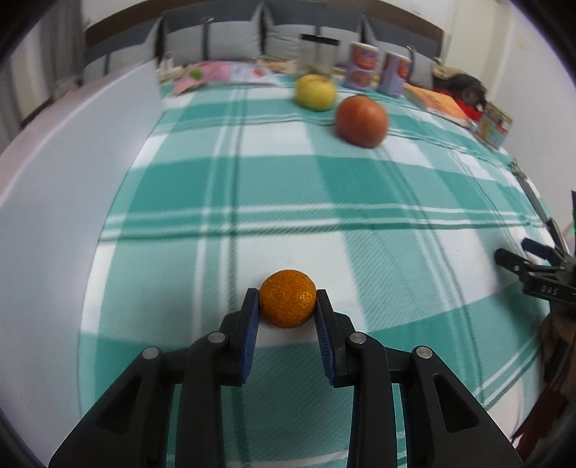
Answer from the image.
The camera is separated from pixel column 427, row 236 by 16.9 cm.
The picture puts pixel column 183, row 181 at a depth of 18.7 cm.
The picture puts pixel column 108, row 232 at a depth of 14.8 cm.
